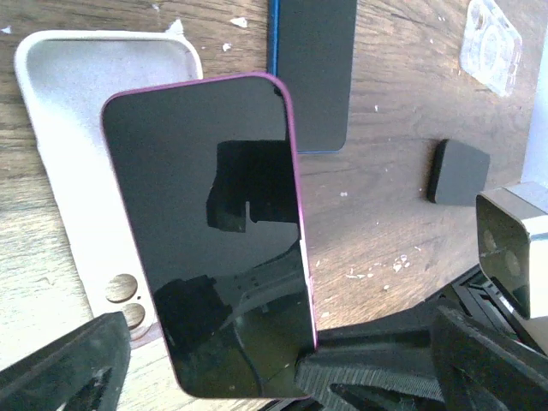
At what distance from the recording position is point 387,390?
140 mm

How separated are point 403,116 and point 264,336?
0.249m

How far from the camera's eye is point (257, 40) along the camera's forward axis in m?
0.198

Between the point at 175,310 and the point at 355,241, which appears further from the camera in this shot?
the point at 355,241

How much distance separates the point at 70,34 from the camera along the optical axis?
140 millimetres

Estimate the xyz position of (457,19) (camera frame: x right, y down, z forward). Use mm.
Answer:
(185, -194, 340)

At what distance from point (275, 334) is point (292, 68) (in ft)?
0.510

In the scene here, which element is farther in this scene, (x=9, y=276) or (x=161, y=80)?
(x=161, y=80)

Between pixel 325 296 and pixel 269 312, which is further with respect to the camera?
pixel 325 296

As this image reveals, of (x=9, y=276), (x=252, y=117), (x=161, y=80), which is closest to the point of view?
(x=252, y=117)

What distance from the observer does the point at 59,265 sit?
153 mm

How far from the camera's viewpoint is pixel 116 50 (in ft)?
0.499

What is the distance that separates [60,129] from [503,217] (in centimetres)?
18.5

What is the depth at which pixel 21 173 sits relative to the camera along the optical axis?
0.138 metres

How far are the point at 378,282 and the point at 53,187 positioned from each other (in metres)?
0.289

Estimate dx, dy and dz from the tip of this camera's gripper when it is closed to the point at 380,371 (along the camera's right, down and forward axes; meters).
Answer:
(0.040, 0.030, 0.037)

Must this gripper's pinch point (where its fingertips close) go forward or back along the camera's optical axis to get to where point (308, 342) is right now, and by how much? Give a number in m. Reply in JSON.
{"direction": "forward", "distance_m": 0.052}

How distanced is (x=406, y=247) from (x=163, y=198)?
0.984ft

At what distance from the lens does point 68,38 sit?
0.140 m

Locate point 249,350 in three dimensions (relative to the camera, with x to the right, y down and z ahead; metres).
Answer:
(-0.012, 0.063, 0.149)

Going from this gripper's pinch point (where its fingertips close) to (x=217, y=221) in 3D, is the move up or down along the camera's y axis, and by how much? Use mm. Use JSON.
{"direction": "up", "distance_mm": 30}

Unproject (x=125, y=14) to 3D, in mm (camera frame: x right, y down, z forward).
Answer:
(-70, -88, 152)

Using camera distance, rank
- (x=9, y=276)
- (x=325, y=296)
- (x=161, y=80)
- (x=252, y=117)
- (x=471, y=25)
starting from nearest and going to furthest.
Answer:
(x=252, y=117) < (x=9, y=276) < (x=161, y=80) < (x=325, y=296) < (x=471, y=25)

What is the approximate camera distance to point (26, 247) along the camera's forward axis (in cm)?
14.4

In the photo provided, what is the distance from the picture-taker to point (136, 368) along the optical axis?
187 millimetres

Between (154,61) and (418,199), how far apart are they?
292 millimetres

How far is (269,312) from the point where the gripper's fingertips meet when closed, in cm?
4.9
